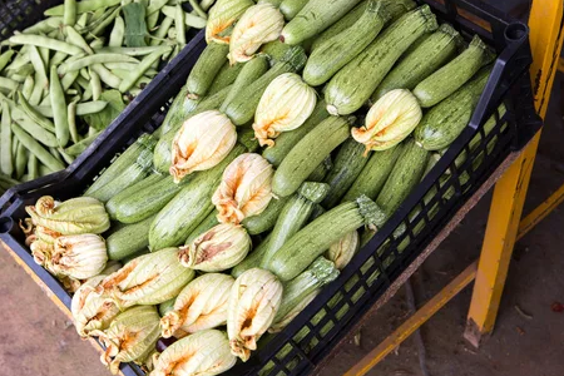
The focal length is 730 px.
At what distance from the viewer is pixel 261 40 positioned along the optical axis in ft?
6.99

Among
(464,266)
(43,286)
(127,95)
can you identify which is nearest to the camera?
(43,286)

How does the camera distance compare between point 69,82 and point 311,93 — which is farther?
point 69,82

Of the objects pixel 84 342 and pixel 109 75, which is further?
pixel 84 342

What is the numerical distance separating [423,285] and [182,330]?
1.91 metres

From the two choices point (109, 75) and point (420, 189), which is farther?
point (109, 75)

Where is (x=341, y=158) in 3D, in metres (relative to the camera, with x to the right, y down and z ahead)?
(0.17, -0.08, 2.04)

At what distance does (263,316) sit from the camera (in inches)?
69.3

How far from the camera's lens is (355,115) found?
6.73 ft

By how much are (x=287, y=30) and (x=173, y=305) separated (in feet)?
2.76

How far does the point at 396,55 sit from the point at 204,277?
2.65ft

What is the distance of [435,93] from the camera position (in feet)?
6.38

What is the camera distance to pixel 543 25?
1.87 meters

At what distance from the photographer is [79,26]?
10.4ft

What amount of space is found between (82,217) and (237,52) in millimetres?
667

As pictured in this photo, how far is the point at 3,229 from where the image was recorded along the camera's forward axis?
2129 mm

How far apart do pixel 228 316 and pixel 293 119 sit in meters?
0.56

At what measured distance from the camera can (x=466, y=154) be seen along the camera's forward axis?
192 cm

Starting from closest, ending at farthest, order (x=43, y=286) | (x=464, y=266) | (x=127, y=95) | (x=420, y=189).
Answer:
(x=420, y=189) < (x=43, y=286) < (x=127, y=95) < (x=464, y=266)

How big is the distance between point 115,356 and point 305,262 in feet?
1.74

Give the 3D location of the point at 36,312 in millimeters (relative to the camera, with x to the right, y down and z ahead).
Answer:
(-1270, 647, 3726)

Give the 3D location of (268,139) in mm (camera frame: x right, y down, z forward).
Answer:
(-36, -133, 1992)

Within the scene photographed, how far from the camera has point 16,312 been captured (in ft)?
12.2
